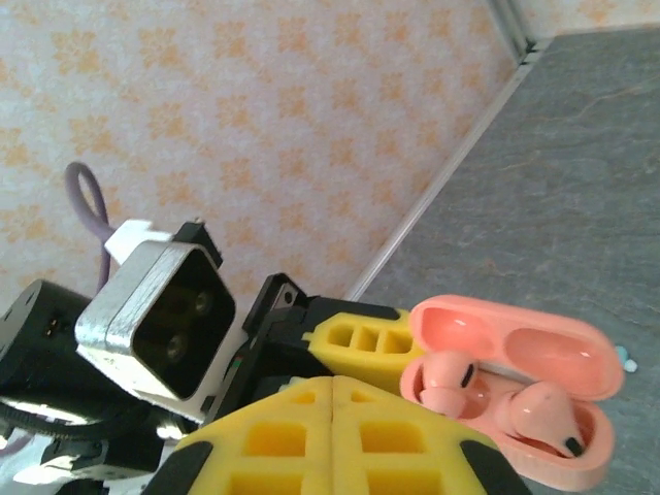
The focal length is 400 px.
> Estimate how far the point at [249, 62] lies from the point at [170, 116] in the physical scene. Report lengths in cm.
13.6 cm
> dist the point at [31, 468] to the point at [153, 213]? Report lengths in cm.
37.0 cm
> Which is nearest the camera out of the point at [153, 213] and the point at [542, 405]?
The point at [542, 405]
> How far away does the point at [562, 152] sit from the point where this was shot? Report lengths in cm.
59.1 cm
